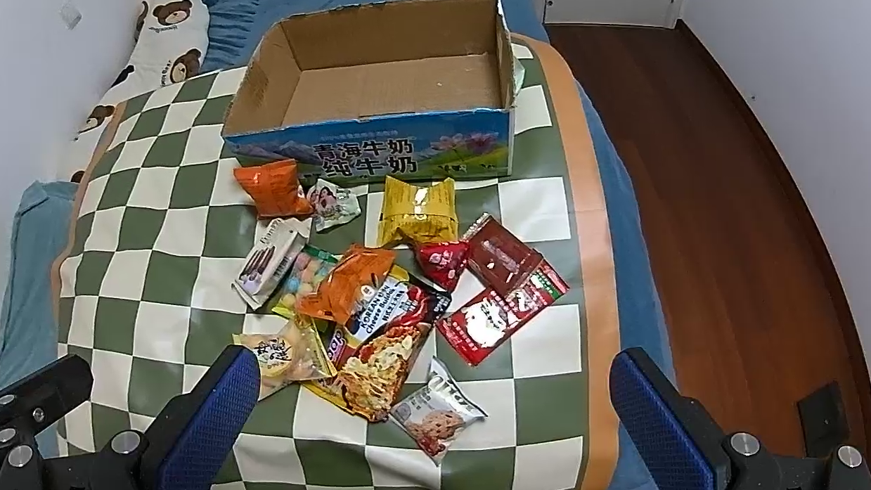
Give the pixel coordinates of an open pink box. This photo doesn't show any open pink box.
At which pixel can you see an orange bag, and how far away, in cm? (275, 189), 47 cm
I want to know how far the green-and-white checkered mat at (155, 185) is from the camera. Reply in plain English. Roughly 55 cm.
